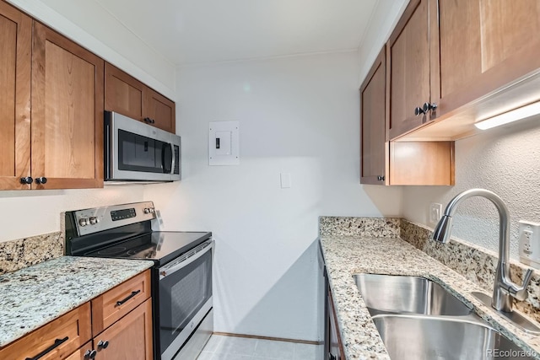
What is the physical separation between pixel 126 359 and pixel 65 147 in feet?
3.57

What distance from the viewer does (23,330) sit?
0.80 metres

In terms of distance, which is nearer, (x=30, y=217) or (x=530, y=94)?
(x=530, y=94)

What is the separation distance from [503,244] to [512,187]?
23cm

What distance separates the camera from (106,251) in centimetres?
165

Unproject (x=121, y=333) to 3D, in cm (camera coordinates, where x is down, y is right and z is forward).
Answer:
(74, -71, 124)

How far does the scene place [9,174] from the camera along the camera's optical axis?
1.04 m

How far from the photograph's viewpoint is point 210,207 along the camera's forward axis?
2176 millimetres

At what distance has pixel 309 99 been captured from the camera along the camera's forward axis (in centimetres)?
206

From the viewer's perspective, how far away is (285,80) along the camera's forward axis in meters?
2.09

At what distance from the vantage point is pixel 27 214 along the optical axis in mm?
1375

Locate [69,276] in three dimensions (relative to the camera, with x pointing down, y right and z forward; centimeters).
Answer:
(45, -93, 120)

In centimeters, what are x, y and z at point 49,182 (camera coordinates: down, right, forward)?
(1, -102, 119)

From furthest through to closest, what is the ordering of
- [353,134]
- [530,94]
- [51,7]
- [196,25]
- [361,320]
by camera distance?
1. [353,134]
2. [196,25]
3. [51,7]
4. [361,320]
5. [530,94]

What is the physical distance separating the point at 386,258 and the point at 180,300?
4.23 feet

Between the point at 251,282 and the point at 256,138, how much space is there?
46.9 inches

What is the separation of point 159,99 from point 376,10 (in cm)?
161

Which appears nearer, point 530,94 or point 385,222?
point 530,94

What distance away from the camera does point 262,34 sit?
5.80ft

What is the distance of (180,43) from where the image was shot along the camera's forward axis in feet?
6.19

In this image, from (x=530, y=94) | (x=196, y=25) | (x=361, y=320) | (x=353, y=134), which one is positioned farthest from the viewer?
(x=353, y=134)

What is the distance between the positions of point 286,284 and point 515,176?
1.64 m

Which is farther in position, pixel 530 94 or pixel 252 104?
pixel 252 104
